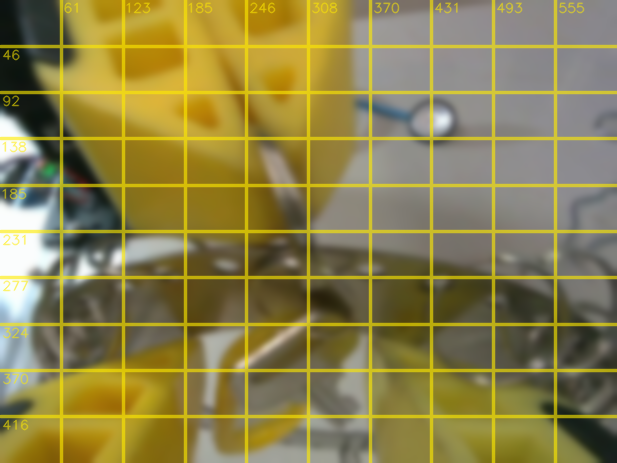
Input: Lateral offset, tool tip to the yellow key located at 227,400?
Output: 1.2 cm left
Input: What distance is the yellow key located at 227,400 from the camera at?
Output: 8.2 cm
